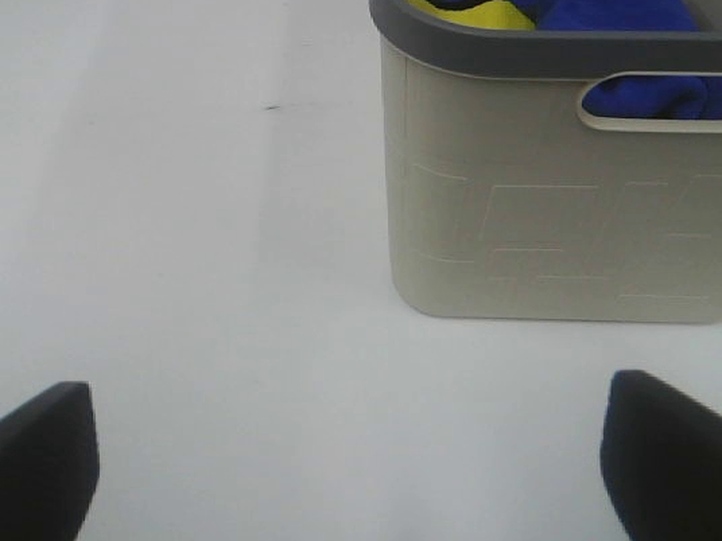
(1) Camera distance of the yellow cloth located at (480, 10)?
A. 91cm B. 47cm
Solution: B
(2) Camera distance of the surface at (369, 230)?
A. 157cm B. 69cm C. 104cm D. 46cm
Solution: D
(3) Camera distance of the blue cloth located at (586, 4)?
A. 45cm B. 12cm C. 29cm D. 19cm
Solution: A
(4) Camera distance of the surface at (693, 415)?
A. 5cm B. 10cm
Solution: B
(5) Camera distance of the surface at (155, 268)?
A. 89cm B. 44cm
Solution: B
